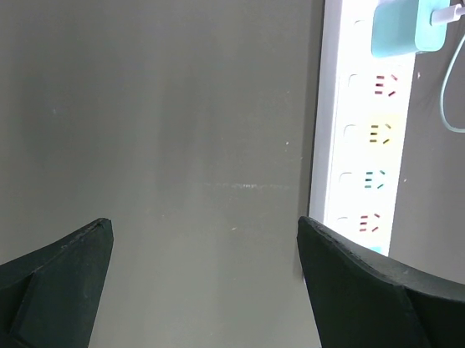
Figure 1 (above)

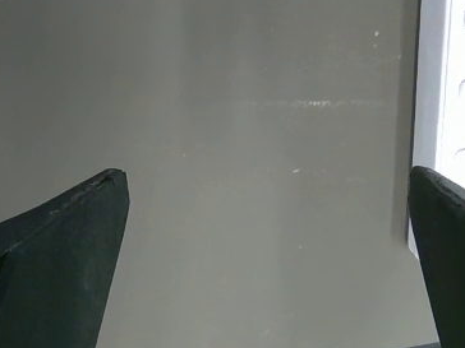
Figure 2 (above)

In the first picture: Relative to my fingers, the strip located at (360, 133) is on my right.
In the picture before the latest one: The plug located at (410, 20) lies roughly 8.5 in from the fingertips.
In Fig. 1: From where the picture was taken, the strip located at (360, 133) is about 11.1 in away.
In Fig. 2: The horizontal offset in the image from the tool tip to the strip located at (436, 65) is 3.7 in right.
